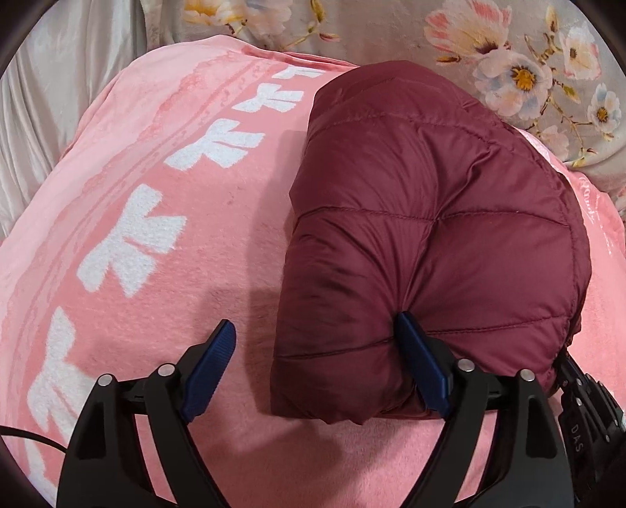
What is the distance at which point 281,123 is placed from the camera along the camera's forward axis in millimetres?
284

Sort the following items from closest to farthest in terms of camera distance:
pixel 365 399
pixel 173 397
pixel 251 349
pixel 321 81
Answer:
pixel 173 397 < pixel 365 399 < pixel 251 349 < pixel 321 81

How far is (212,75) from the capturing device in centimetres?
32.0

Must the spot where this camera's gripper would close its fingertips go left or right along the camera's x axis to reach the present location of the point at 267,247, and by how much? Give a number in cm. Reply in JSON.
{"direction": "left", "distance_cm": 3.2}

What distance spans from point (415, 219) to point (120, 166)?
34.0 cm

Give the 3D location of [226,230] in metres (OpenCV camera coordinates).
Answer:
(-0.066, -0.018, 0.177)

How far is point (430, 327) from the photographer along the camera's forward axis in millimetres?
97

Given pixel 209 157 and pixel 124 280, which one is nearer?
pixel 124 280

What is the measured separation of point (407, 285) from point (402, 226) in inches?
1.06

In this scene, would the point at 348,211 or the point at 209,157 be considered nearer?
the point at 348,211

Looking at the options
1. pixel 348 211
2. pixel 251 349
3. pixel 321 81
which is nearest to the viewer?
pixel 348 211

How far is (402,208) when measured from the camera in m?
0.105

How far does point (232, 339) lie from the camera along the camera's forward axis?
0.355 ft

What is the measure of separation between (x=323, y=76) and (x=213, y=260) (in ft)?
1.382

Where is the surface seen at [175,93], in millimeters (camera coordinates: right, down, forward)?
(-236, -274, 294)

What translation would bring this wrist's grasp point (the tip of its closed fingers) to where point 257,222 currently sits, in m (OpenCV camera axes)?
(-0.043, -0.059, 0.053)

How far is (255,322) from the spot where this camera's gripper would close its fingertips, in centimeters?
3.6

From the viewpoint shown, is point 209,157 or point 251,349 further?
point 209,157

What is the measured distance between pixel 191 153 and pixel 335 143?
0.201 metres

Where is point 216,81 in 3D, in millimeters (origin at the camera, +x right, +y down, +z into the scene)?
(-170, -306, 322)

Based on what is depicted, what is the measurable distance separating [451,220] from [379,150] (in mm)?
50

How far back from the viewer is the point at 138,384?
0.197 feet

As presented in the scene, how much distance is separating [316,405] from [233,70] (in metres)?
0.513

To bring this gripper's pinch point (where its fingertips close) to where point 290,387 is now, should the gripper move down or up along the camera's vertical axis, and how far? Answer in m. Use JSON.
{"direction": "down", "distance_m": 0.023}

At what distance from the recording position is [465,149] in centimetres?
10.7

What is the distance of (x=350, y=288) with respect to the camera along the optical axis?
0.095 meters

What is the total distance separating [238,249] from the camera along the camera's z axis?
6.61 inches
